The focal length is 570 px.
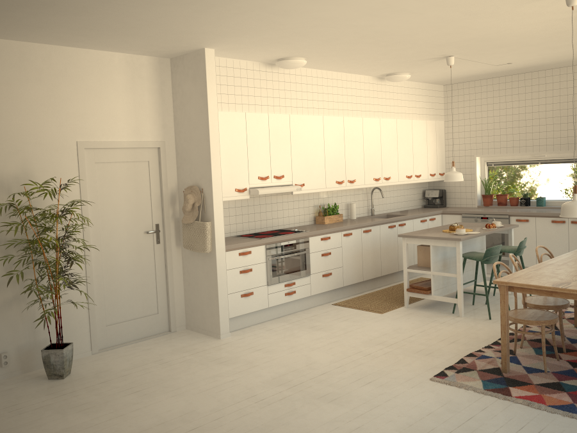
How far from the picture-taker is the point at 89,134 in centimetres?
534

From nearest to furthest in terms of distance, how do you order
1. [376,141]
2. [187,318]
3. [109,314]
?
[109,314] < [187,318] < [376,141]

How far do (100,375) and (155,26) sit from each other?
2972 millimetres

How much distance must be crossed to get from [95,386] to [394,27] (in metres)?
3.99

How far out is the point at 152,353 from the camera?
540cm

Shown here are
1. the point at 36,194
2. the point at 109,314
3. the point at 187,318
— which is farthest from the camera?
the point at 187,318

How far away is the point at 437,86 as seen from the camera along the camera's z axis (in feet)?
29.7

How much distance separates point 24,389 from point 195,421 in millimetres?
1676

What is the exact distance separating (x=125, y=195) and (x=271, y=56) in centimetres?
214

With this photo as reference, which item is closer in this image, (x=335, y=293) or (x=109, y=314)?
(x=109, y=314)

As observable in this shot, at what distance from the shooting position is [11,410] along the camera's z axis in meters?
4.21

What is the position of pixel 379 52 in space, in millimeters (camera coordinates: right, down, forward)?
(994, -1788, 6191)

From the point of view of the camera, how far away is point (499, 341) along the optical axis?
17.2 ft

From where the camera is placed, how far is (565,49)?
6.55m

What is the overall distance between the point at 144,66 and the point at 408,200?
4967 millimetres

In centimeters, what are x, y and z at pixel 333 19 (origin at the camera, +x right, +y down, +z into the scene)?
(38, -163, 467)

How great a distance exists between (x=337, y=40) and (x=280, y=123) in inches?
55.9

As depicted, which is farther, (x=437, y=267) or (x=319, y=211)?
(x=319, y=211)

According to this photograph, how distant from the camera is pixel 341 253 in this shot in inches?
280

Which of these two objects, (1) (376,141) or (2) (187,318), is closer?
(2) (187,318)

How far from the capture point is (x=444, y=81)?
8.73 meters

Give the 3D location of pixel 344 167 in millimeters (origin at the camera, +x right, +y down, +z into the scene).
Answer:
(741, -646, 7479)

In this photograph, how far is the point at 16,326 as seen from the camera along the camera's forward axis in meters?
4.93
